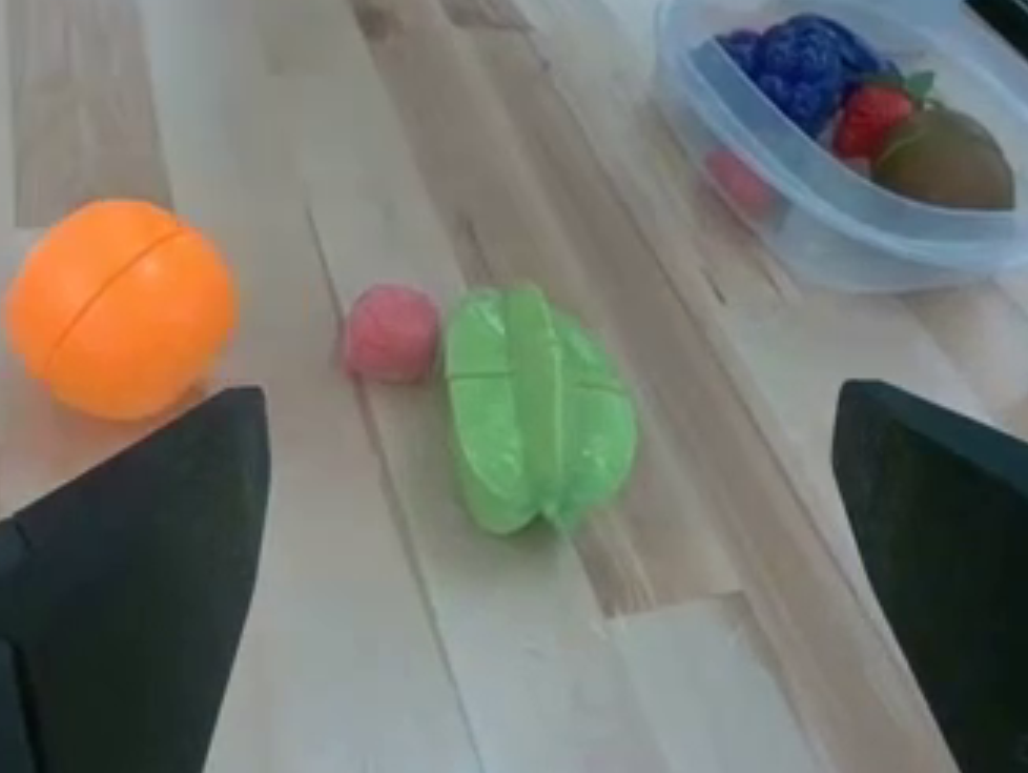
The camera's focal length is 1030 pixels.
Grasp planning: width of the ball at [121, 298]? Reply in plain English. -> Around 48 mm, I'd say.
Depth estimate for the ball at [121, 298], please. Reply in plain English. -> The ball at [121, 298] sits about 232 mm away.
